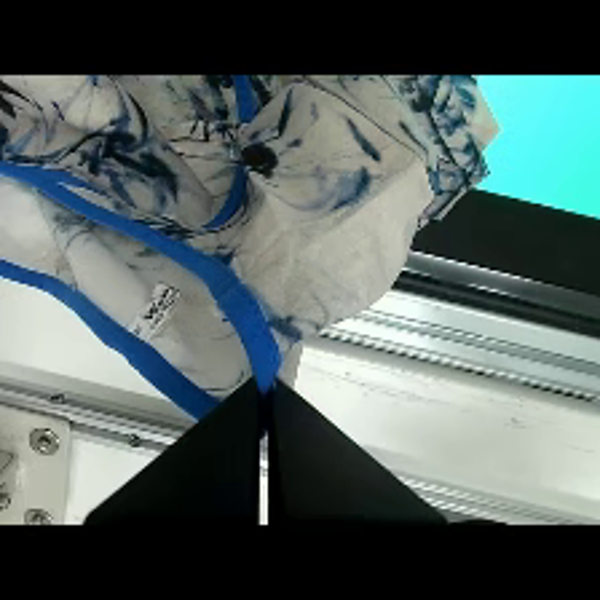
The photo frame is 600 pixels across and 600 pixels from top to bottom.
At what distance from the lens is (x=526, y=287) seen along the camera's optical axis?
0.335 m

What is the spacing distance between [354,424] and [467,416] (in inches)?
2.66

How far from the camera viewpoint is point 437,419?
37.4 cm

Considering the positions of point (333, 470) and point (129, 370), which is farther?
point (129, 370)

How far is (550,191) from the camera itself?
31.0 cm

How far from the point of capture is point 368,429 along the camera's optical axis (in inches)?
15.10

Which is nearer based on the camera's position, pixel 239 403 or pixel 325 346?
pixel 239 403

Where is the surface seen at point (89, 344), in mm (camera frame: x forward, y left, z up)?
(381, 106, -8)

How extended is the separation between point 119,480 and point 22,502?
2.56 inches

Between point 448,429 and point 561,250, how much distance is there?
124 millimetres

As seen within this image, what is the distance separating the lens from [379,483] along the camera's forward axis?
10.2 centimetres

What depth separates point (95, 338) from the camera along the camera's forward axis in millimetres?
378

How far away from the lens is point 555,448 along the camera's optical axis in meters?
0.373

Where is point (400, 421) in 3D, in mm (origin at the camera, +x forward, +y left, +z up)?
(378, -86, -56)

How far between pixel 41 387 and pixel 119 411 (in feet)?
0.173

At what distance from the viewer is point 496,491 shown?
39.2 centimetres

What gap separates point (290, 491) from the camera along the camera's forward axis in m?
0.102

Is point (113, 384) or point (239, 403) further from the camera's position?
point (113, 384)

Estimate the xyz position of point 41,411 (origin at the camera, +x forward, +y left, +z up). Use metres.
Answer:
(0.401, 0.143, -0.053)

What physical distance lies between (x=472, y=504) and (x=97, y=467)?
0.250m

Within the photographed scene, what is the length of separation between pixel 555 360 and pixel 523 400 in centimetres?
3.0
